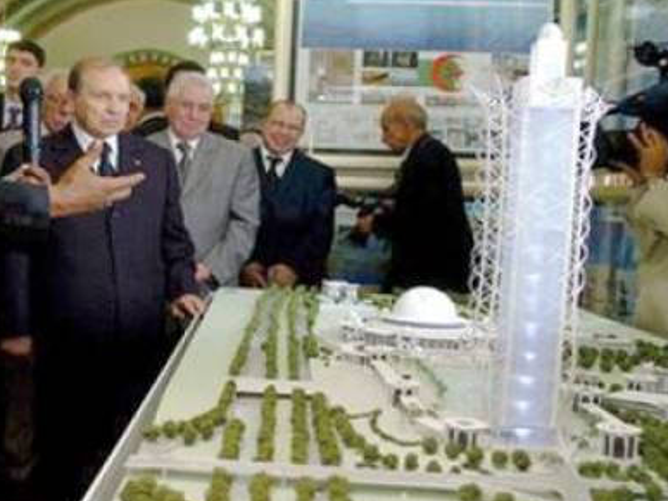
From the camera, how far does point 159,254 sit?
165 inches

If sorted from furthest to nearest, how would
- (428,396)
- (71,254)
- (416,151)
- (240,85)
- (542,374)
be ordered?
(240,85), (416,151), (71,254), (428,396), (542,374)

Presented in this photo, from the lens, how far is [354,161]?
22.3ft

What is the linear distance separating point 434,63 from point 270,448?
5026 millimetres

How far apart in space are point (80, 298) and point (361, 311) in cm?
87

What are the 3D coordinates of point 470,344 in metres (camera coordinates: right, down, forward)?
(0.34, 0.23, 3.20)

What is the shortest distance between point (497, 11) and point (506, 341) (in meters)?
4.92

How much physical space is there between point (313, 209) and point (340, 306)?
1.64m

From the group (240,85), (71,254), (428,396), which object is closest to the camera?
(428,396)

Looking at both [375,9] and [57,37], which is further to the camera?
[57,37]

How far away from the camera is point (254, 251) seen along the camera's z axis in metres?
5.83

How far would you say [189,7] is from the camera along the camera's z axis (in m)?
30.2

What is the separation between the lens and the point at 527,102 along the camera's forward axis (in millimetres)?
2172

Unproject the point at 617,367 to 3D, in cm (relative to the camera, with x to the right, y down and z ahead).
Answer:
(69, 28, 315)

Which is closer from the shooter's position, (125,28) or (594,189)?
(594,189)

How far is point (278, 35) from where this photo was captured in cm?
684

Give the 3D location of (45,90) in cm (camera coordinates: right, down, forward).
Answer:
(-128, -71, 564)

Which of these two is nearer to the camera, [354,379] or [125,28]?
[354,379]

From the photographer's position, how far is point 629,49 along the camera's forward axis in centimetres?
641

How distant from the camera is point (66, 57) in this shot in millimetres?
30453

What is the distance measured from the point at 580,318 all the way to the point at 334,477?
2668mm

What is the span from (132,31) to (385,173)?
24642mm

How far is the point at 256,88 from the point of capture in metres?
11.6
